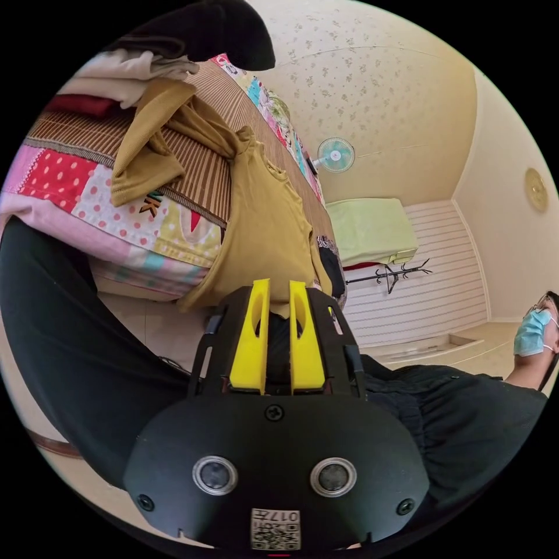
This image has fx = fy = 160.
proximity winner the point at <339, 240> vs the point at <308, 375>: The point at <308, 375>.
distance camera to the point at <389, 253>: 2.11 m.
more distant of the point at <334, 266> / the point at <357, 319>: The point at <357, 319>.
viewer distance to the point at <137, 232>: 0.14 m.
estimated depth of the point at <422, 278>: 2.11 m.
